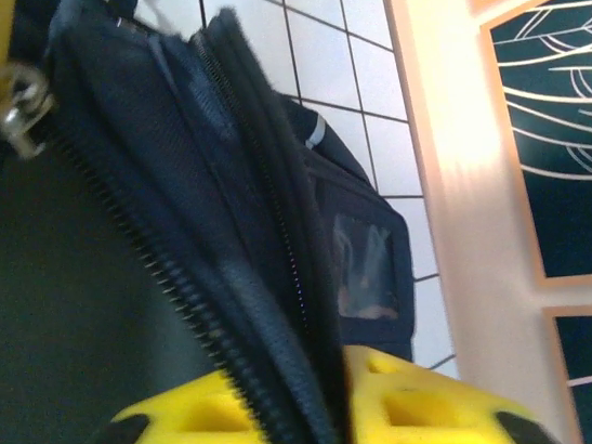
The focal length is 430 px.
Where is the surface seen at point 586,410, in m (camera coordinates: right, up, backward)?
(0.312, -0.203, -0.451)

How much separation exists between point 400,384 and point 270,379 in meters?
0.022

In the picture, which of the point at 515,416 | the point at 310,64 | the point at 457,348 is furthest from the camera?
the point at 457,348

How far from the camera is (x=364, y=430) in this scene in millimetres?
59

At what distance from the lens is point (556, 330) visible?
468 mm

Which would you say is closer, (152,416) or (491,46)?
(152,416)

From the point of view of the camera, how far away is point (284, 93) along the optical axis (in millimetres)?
401

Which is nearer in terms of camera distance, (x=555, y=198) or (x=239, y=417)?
(x=239, y=417)

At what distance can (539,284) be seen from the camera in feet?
1.576

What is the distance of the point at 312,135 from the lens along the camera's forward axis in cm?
31.5

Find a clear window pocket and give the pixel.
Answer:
(357,271)

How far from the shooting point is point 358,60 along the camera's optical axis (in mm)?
501

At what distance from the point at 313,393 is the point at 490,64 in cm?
54.8

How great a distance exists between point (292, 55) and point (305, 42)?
3.1cm

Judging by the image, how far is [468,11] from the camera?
1.729ft

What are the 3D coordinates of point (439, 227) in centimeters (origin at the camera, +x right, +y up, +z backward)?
(18.8, -0.8, -55.2)

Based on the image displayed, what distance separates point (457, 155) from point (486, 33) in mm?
153

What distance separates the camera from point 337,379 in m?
0.076
